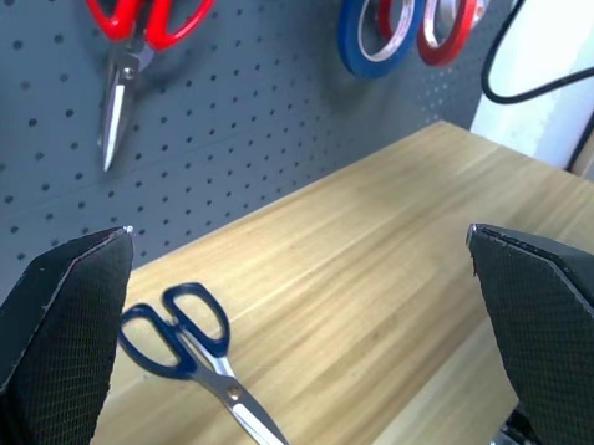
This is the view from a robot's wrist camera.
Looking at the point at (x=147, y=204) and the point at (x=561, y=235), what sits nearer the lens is the point at (x=147, y=204).
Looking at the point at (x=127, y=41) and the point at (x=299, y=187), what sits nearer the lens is the point at (x=127, y=41).
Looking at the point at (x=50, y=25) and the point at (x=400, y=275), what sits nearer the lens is the point at (x=50, y=25).
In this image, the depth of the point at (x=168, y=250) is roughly 44.6 cm.
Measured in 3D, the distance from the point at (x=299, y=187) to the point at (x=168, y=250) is 17.7 cm.
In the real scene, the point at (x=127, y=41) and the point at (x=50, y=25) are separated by 4.3 cm, point to point.
